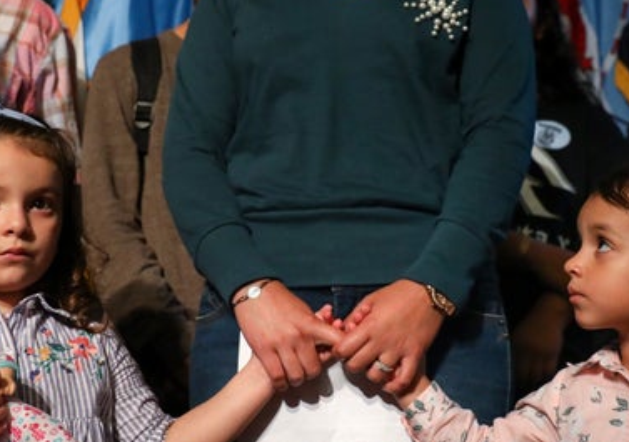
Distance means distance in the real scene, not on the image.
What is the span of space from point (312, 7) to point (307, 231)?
0.38 metres

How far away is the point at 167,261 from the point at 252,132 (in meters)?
0.77

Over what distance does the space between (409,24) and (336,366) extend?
554 mm

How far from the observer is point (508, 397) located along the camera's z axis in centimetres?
215

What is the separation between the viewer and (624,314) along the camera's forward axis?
2288 millimetres

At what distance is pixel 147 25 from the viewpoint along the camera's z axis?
376 centimetres

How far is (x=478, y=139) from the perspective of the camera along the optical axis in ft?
6.96

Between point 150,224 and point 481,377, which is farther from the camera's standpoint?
point 150,224

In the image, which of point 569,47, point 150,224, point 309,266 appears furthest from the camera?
point 569,47

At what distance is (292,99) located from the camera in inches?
85.0

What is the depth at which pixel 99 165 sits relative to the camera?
2.97m

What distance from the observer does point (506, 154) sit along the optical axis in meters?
2.10

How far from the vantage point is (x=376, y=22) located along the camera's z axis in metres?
2.17

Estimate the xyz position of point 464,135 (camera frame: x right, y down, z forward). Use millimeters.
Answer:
(239, -135, 2179)

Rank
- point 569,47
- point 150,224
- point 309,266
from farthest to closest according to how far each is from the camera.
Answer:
point 569,47 > point 150,224 > point 309,266

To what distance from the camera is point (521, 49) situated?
2194mm

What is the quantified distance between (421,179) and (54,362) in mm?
634

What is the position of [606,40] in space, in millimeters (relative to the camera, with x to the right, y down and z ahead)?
(908, -560, 4231)

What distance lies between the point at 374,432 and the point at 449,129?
1.62ft

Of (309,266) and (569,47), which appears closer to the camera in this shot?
(309,266)

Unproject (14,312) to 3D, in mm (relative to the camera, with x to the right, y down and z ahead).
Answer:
(-470, 143, 2172)

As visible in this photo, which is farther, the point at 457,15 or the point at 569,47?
the point at 569,47

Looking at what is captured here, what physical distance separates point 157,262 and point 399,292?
0.99m
